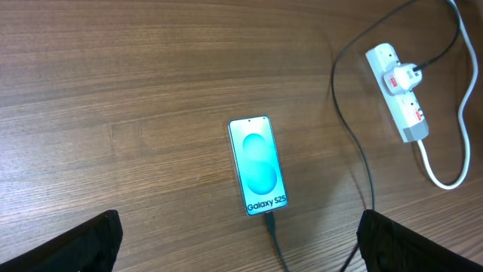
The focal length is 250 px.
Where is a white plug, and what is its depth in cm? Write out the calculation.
Location: (403, 78)
Edge pixels: (397, 66), (409, 90)
Apparent span = √((409 − 397)² + (90 − 66)²) = 27 px
True span ≈ 5.1 cm
Depth = focal length × true span ÷ apparent span = 250 × 5.1 ÷ 27 = 47.2 cm
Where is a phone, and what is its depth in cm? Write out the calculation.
Location: (259, 170)
Edge pixels: (247, 117), (267, 210)
Apparent span = √((267 − 247)² + (210 − 117)²) = 95 px
True span ≈ 14.5 cm
Depth = focal length × true span ÷ apparent span = 250 × 14.5 ÷ 95 = 38.2 cm
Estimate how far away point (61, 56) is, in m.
0.33
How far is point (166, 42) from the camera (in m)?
0.38
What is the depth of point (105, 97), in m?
0.34
